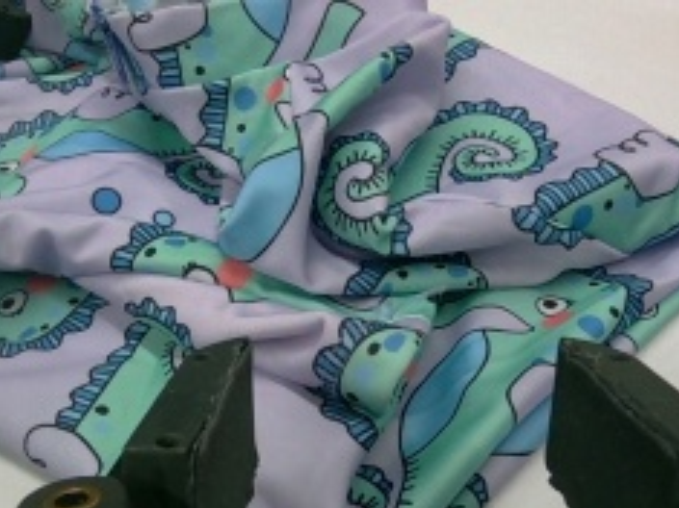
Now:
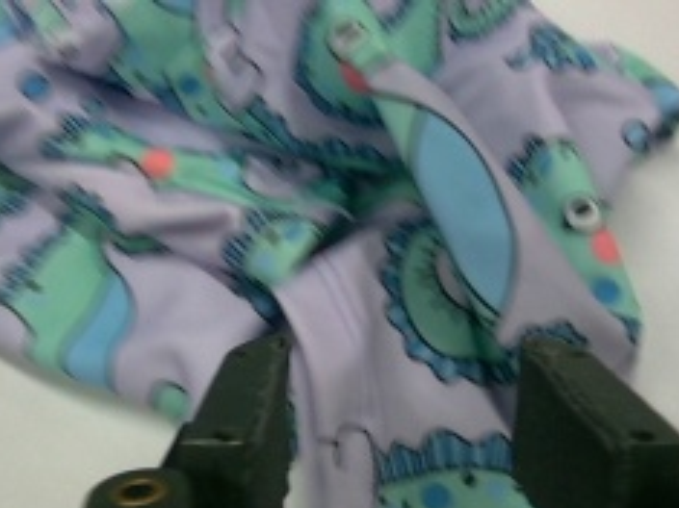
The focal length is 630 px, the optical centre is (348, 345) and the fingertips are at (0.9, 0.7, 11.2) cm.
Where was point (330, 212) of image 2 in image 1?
[420, 319]
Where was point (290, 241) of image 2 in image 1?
[389, 350]
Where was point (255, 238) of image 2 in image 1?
[353, 348]
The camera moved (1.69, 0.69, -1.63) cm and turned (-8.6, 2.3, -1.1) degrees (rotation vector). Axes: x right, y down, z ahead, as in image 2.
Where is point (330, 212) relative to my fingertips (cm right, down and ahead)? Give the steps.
Match in image 1: (420, 319)
Lens distortion: small
With the camera's turn undone = (420, 319) rotated by (8.6, -2.3, 1.1) degrees = (397, 224)
Shift in x = 397 − 330 = 67 px
Pixels from centre = 397 − 348 = 49 px
Depth = (focal length × move right − pixels from centre × move ahead) / shift = (630 × 1.69 − 49 × (-1.63)) / 67 = (1064.7 − (-79.87)) / 67 = 1144.57 / 67 = 17.1 cm
Right of the camera = (x − centre x) × depth / focal length = (330 − 348) × 17.1 / 630 = -0.5 cm
Down from the camera = (y − centre y) × depth / focal length = (212 − 345) × 17.1 / 630 = -3.6 cm
Offset = (right, down, depth) − fingertips = (-0.5, -3.6, 17.1) − (0.9, 0.7, 11.2) = (-1.4, -4.3, 5.9) cm
Would the fingertips close on that exact spot? no
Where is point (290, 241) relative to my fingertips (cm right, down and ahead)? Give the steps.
Match in image 1: (389, 350)
Lens distortion: small
With the camera's turn undone = (389, 350) rotated by (8.6, -2.3, 1.1) degrees = (365, 255)
Shift in x = 365 − 290 = 75 px
Pixels from centre = 365 − 348 = 17 px
Depth = (focal length × move right − pixels from centre × move ahead) / shift = (630 × 1.69 − 17 × (-1.63)) / 75 = (1064.7 − (-27.71)) / 75 = 1092.41 / 75 = 14.6 cm
Right of the camera = (x − centre x) × depth / focal length = (290 − 348) × 14.6 / 630 = -1.3 cm
Down from the camera = (y − centre y) × depth / focal length = (241 − 345) × 14.6 / 630 = -2.4 cm
Offset = (right, down, depth) − fingertips = (-1.3, -2.4, 14.6) − (0.9, 0.7, 11.2) = (-2.2, -3.1, 3.4) cm
Would the fingertips close on that exact spot? no
